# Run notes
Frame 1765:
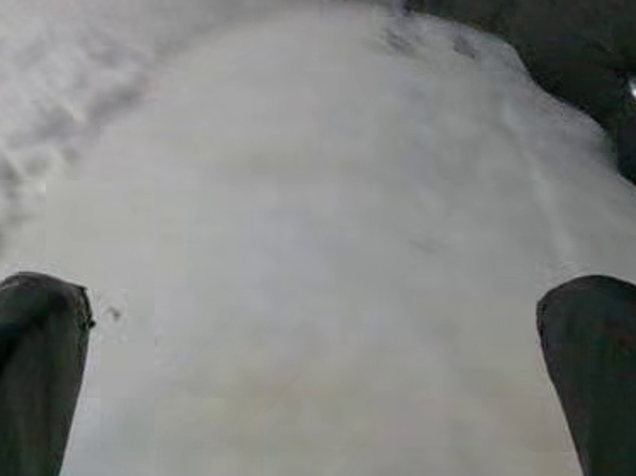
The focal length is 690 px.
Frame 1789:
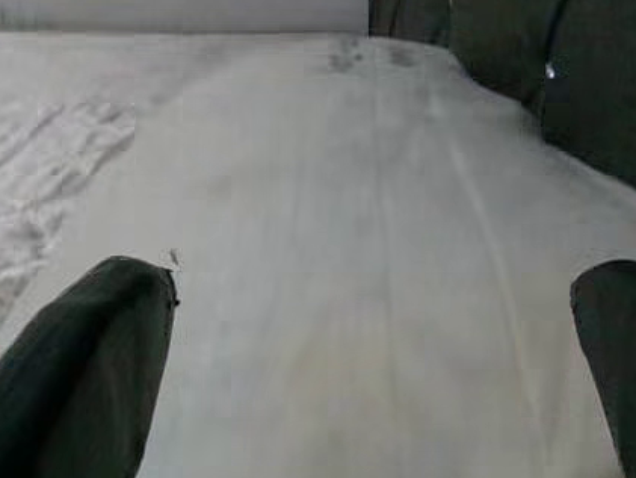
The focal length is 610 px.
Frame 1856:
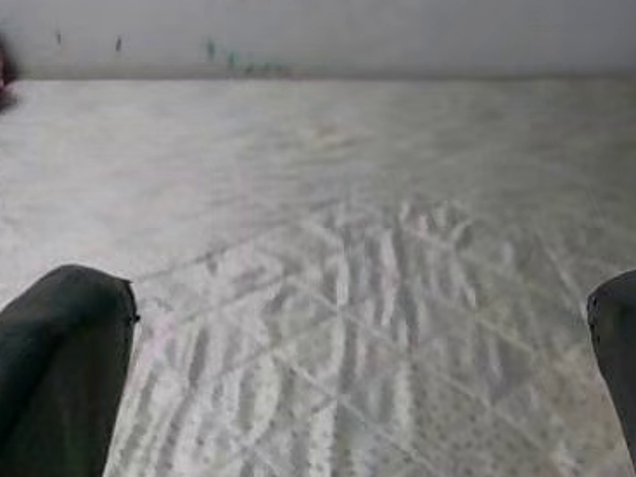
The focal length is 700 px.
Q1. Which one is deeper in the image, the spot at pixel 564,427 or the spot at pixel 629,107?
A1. the spot at pixel 629,107

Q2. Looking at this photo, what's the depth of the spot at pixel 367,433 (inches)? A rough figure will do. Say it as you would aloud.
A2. twenty-five inches

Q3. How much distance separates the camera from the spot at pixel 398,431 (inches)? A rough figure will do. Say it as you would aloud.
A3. twenty-five inches

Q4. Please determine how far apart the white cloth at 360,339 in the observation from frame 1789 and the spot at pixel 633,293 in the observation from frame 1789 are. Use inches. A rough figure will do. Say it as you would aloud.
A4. four inches

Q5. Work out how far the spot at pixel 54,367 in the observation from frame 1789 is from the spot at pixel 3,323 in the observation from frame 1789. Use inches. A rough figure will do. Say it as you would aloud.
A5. seventeen inches

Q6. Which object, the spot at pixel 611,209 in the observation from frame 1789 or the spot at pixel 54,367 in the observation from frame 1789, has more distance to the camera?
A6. the spot at pixel 611,209 in the observation from frame 1789

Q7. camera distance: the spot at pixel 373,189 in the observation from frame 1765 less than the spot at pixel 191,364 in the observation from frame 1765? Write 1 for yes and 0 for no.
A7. 0

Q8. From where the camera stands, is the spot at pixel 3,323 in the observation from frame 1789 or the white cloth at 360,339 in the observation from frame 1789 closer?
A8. the white cloth at 360,339 in the observation from frame 1789

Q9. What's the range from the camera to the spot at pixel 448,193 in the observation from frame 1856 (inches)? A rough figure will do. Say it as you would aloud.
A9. thirty-nine inches

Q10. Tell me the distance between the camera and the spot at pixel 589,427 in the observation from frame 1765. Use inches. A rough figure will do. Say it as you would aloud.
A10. four inches

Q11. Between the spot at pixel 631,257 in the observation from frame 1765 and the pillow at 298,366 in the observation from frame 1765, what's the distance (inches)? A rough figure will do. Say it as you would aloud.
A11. five inches

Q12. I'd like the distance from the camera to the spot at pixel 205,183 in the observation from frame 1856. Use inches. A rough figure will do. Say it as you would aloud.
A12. forty inches

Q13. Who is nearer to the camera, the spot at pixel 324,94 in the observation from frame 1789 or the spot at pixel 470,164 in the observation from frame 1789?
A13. the spot at pixel 470,164 in the observation from frame 1789

